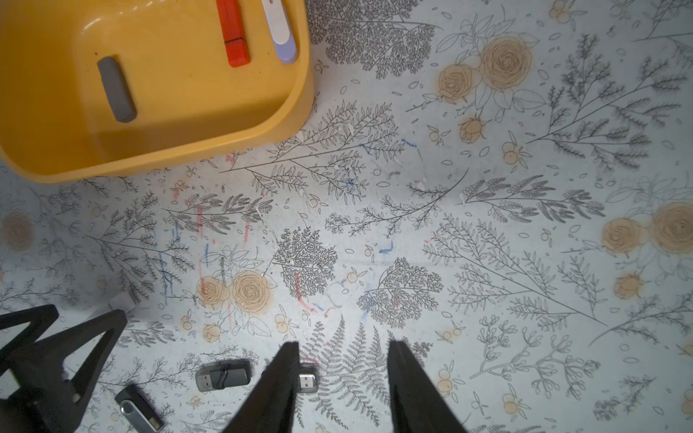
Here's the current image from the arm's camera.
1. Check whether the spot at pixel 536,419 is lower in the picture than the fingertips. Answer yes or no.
Yes.
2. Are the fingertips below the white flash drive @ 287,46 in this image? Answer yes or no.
Yes.
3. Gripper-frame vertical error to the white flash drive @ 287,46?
Up: 116 millimeters.
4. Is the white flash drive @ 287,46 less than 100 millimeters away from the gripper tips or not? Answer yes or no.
No.
